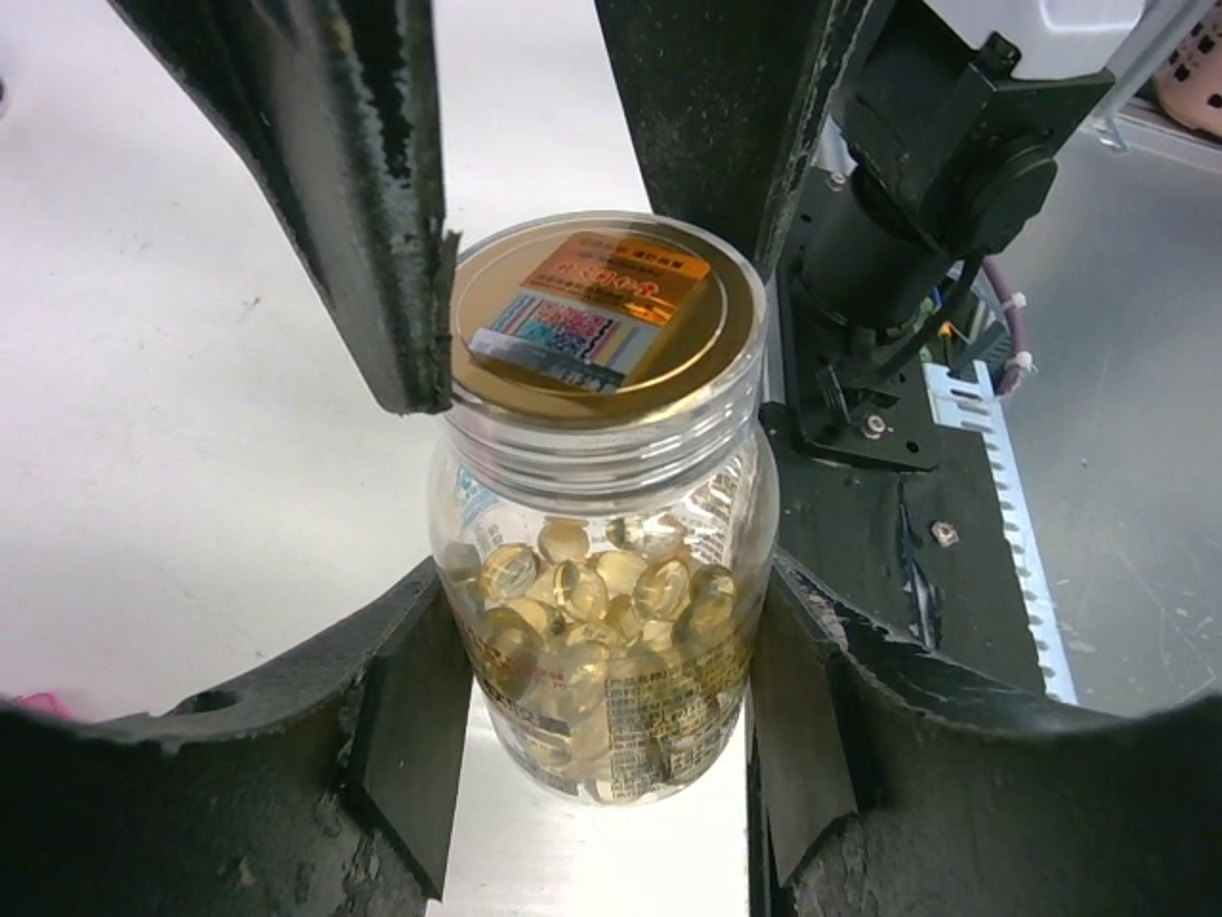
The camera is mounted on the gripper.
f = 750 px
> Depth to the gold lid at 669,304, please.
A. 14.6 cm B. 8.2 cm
B.
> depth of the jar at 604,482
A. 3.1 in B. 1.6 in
A.
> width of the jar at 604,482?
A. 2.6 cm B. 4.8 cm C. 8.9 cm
B.
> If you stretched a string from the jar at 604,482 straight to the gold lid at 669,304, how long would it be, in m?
0.021 m.
